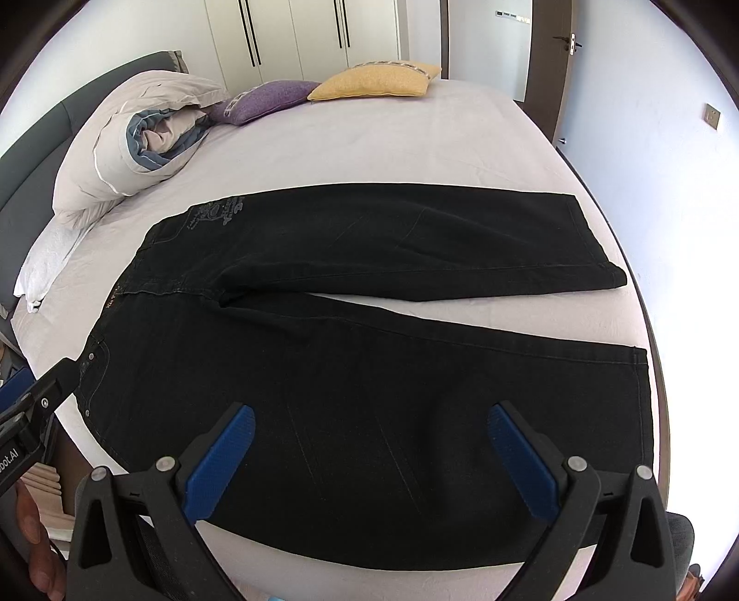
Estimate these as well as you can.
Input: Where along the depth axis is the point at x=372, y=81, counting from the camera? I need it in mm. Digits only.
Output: 698
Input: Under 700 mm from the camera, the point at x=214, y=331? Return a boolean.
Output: True
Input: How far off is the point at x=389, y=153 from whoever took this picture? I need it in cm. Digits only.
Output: 47.7
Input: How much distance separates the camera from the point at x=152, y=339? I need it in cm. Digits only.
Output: 27.9
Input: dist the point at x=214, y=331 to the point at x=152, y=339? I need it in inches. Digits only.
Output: 4.0
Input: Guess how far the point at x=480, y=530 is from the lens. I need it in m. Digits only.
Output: 0.162
